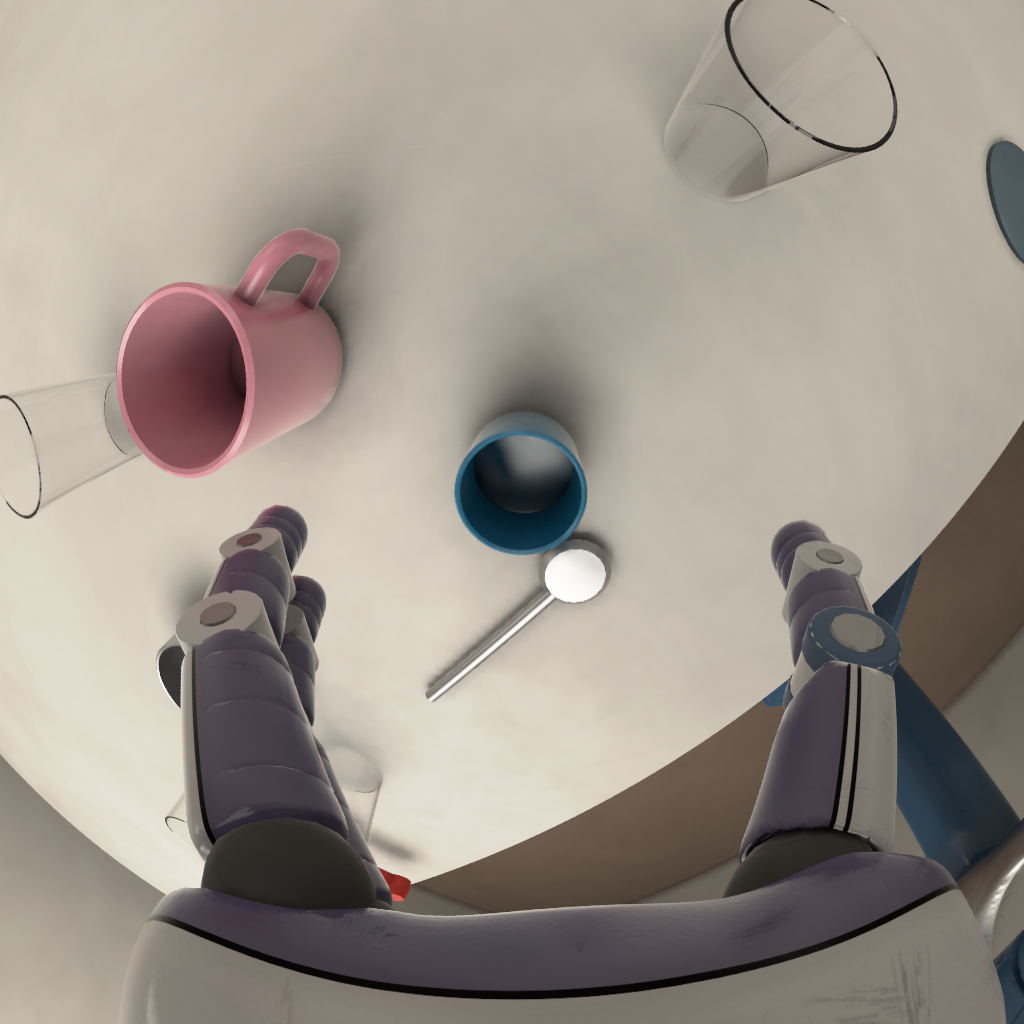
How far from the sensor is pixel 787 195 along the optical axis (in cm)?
19.0

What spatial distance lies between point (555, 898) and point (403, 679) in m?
2.35

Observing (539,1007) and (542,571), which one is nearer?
(539,1007)

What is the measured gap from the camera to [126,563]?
0.30 m

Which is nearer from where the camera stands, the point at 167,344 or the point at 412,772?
the point at 167,344

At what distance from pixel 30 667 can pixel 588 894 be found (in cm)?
240.7

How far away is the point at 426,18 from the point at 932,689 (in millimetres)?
2215

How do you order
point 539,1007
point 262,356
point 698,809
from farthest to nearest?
point 698,809, point 262,356, point 539,1007

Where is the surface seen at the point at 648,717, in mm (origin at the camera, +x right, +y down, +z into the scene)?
(103, 156, 325)

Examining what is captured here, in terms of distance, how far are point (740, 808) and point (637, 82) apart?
6.821 ft

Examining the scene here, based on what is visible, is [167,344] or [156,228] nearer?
[167,344]

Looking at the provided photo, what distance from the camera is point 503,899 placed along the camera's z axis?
182.8 cm

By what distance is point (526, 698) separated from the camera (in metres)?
0.32

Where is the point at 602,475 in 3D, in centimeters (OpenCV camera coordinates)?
(5.0, -2.0, 25.8)

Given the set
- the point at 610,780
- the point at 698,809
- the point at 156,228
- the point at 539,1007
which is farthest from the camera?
the point at 698,809

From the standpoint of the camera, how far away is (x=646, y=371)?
235mm

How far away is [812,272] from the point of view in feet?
0.67

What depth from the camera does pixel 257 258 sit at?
0.477 ft

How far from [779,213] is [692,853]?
2.28 m

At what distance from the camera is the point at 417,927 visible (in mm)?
28

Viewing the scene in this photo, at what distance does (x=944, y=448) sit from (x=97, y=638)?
766mm

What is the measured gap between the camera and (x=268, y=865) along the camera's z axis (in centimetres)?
3.1

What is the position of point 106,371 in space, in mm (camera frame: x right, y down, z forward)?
(-296, -103, 245)
